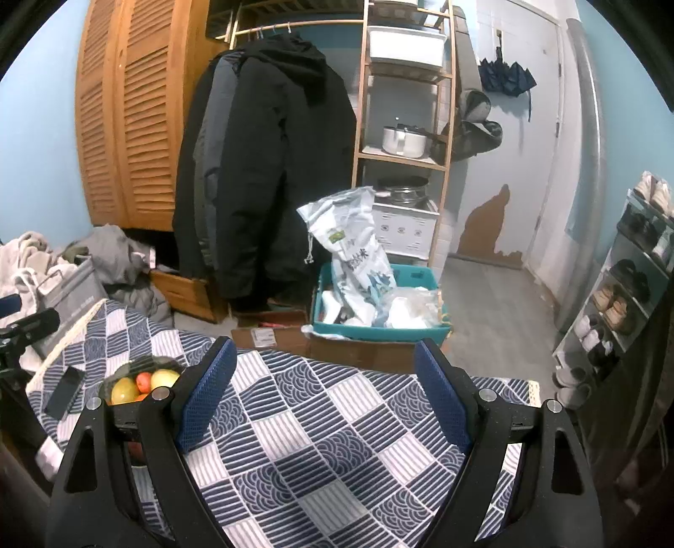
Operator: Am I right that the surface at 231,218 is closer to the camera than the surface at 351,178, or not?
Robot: Yes
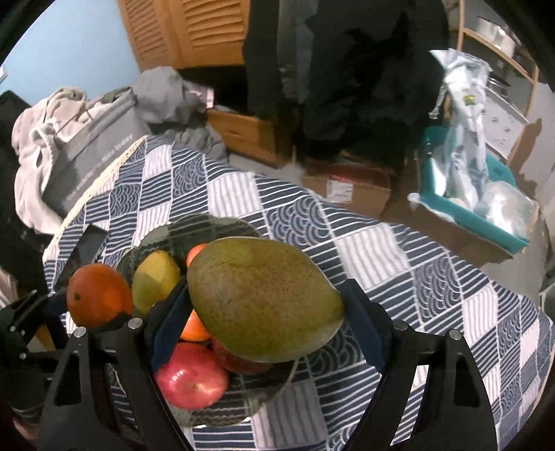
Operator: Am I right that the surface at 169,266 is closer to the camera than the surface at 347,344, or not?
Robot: No
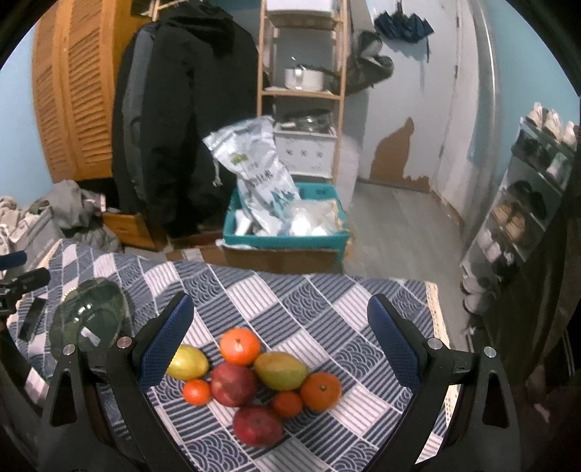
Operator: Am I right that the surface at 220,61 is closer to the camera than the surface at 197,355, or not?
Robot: No
